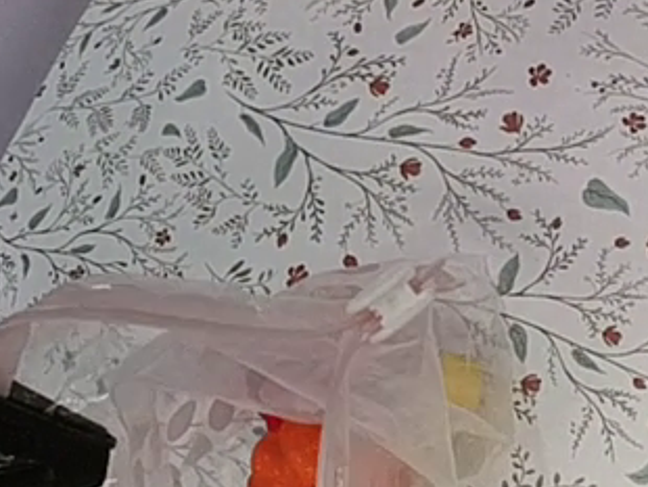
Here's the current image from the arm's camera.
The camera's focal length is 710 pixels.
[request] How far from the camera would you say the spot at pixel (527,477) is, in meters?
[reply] The spot at pixel (527,477) appears at a camera distance of 0.370 m.
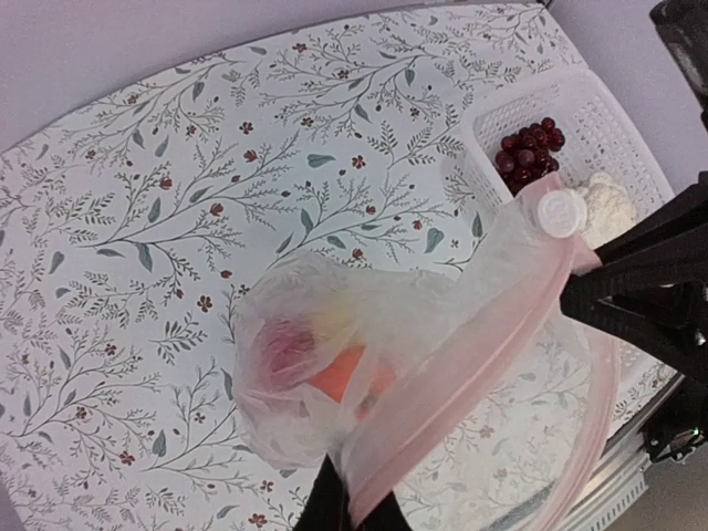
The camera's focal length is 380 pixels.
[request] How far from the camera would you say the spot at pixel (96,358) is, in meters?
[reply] The spot at pixel (96,358) appears at a camera distance of 0.354 m.
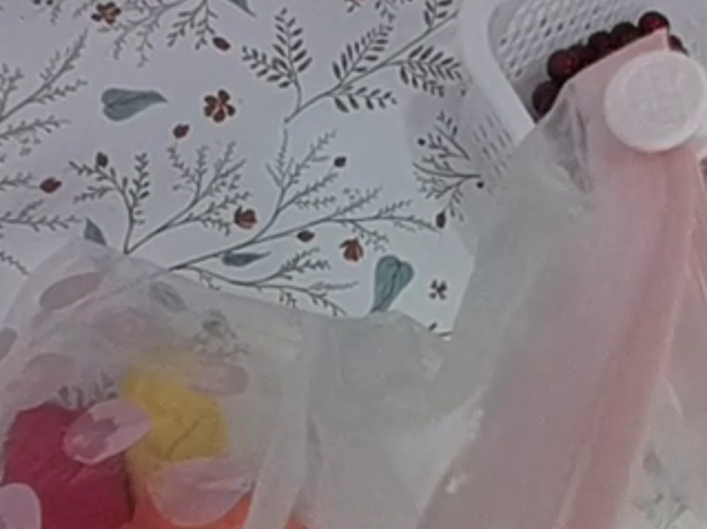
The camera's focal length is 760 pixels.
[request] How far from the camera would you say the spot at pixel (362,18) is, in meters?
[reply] The spot at pixel (362,18) appears at a camera distance of 0.413 m.
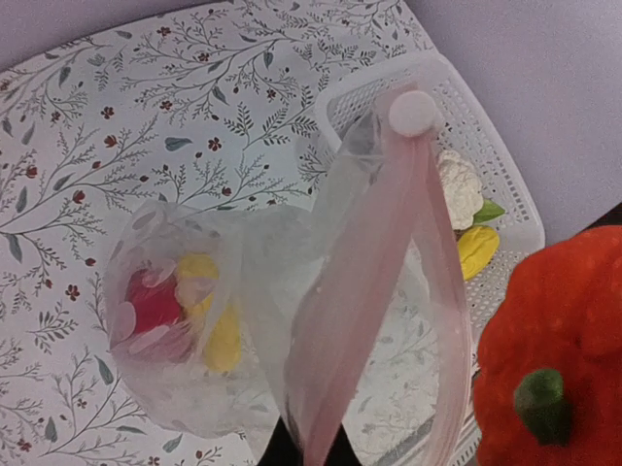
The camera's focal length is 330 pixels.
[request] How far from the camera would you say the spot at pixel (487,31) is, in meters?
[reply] The spot at pixel (487,31) appears at a camera distance of 0.508 m.
